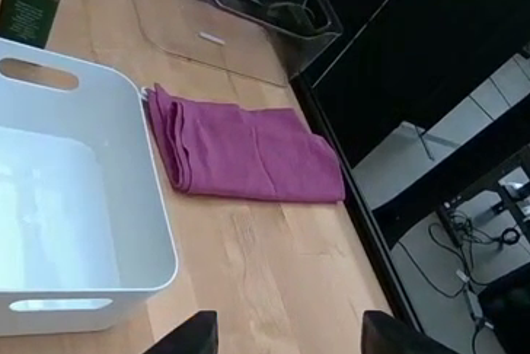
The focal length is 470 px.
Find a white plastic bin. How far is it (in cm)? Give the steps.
Pixel: (53, 254)
Edges: (52, 53), (52, 332)
Size in pixels = 332 - 53 = 279 px
Real size ≈ 20.4 cm
Distance = focal length · real size / size in pixels = 470 · 20.4 / 279 = 34.4 cm
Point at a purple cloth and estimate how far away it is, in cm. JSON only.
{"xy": [246, 155], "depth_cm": 52.2}
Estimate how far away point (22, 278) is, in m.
0.330
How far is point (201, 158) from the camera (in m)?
0.472
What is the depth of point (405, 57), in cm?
172.7
